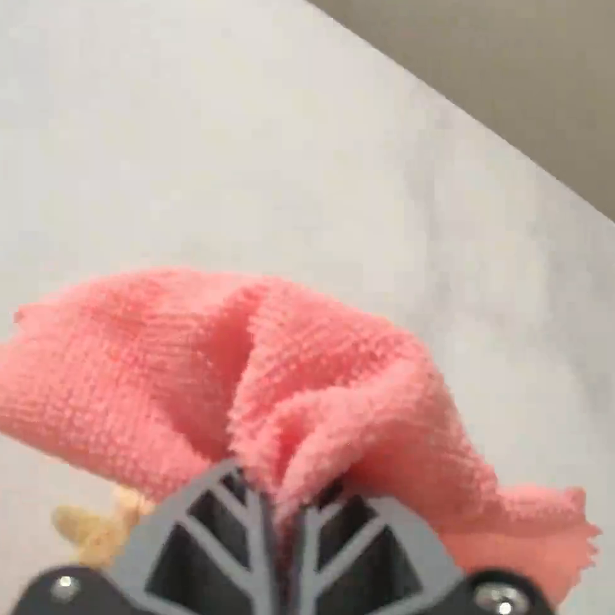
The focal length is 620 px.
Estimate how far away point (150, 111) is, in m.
0.40
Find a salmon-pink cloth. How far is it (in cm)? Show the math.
Pixel: (147, 378)
Edge pixels: (272, 501), (325, 296)
Apparent span = sqrt((325 - 272)^2 + (501 - 296)^2) = 212 px
Actual span: about 3.9 cm
Distance from the camera = focal length * actual span / apparent span = 620 * 3.9 / 212 = 11.4 cm
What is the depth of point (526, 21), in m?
0.75
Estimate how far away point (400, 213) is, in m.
0.43
